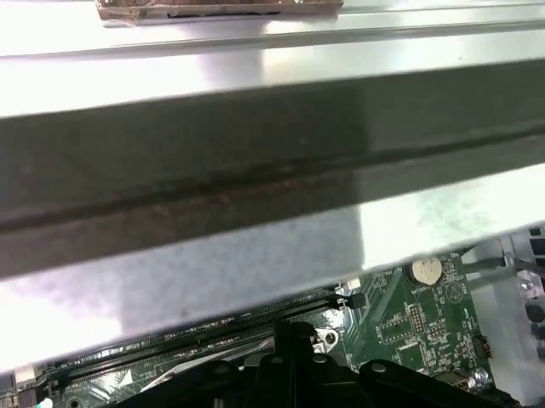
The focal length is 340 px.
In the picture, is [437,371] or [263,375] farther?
[437,371]

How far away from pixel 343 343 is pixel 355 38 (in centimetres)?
19.4

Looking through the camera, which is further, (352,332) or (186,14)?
(186,14)

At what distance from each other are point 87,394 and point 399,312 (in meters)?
0.17

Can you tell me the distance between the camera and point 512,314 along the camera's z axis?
8.95 inches

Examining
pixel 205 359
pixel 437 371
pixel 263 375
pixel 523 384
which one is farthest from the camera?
pixel 523 384

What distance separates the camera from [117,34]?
0.651 ft

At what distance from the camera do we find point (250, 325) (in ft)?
0.57

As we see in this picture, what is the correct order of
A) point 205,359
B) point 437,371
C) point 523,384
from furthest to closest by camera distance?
point 523,384, point 437,371, point 205,359

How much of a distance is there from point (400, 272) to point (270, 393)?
13.0 centimetres

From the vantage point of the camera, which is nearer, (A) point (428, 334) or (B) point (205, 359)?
(B) point (205, 359)

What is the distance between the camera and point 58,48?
0.620 feet

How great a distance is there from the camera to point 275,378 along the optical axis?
101 mm

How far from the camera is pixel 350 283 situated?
171 mm

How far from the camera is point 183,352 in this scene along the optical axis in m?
0.16

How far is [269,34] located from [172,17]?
61 millimetres

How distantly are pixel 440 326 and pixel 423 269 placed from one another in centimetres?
3.7

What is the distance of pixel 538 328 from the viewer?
228mm

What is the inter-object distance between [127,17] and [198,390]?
0.676 ft

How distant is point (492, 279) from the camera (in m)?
0.23

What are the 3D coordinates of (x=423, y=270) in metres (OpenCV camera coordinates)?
(0.088, 0.036, 0.194)

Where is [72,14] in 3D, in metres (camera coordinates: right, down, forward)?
(-0.115, -0.113, 0.195)

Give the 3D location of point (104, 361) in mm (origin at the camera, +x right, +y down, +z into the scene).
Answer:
(-77, 71, 155)
